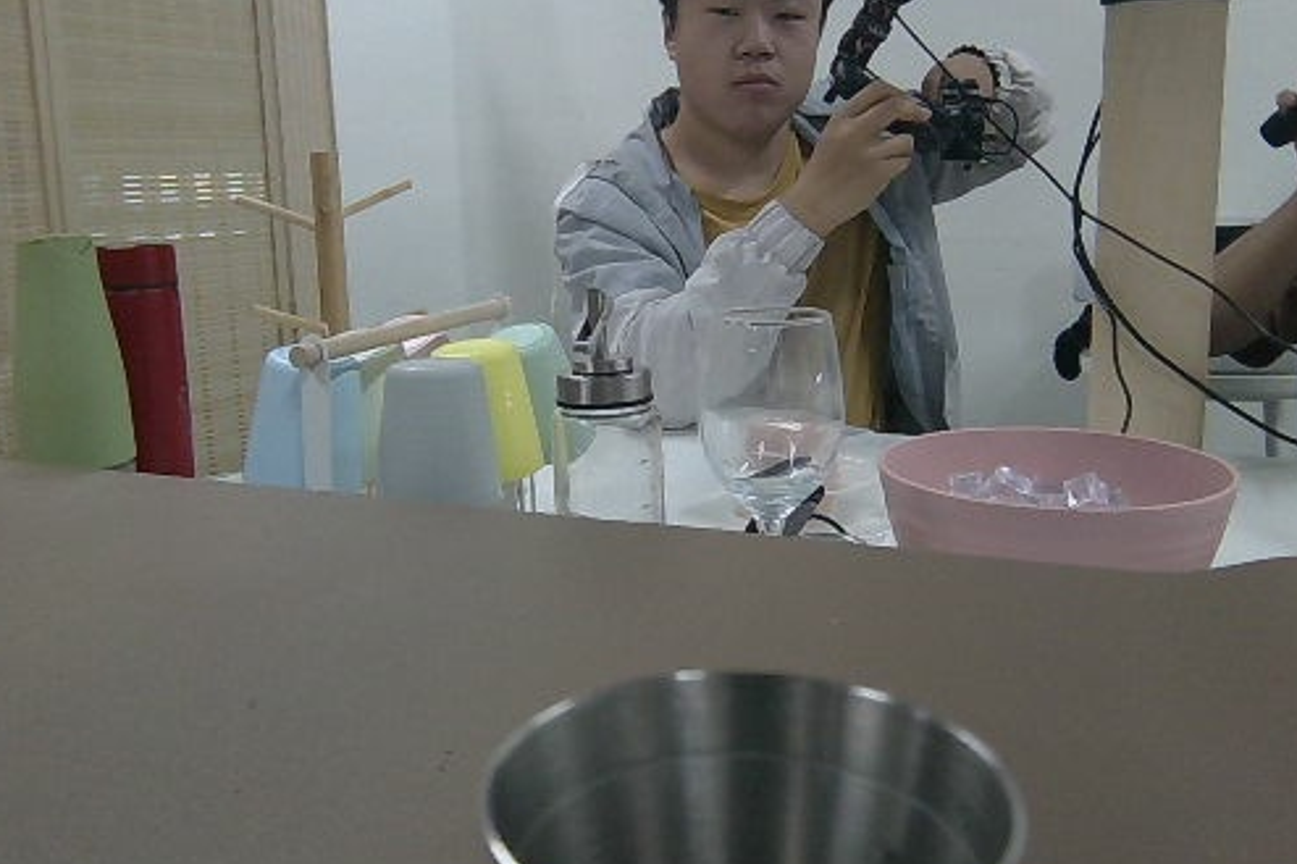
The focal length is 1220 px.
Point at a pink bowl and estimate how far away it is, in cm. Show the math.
Pixel: (1153, 518)
Edge pixels: (882, 481), (1230, 509)
Apparent span = √((1230 − 882)² + (509 − 481)²) = 349 px
Physical span ≈ 17.7 cm
Distance = focal length × physical span / apparent span = 1220 × 17.7 / 349 = 61.9 cm
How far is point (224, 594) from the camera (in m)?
0.499
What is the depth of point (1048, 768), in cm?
34.3
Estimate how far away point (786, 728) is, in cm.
12.7
